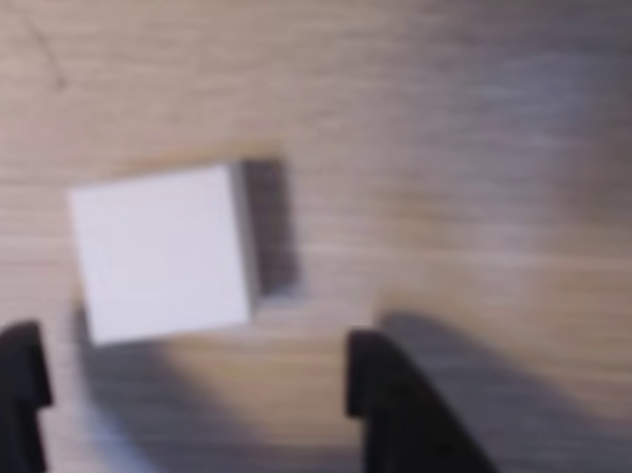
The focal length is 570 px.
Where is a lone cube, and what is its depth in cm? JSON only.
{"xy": [161, 252], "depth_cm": 11.8}
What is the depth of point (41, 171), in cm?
13.6
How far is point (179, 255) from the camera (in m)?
0.118
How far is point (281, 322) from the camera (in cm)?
13.8
